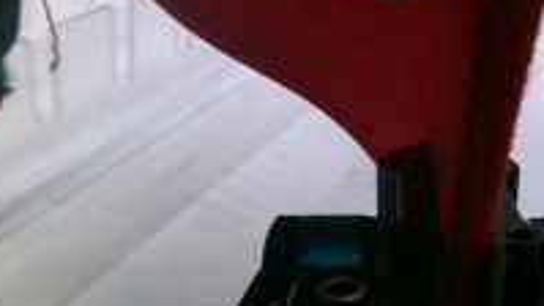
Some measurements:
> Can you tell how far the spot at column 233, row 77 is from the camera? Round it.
I'd estimate 0.34 meters.
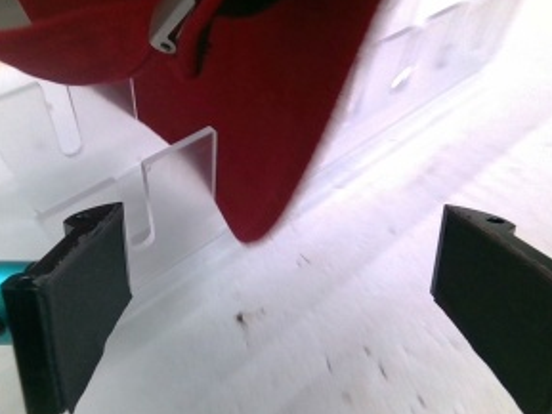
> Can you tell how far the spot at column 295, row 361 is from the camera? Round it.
I'd estimate 0.16 meters.
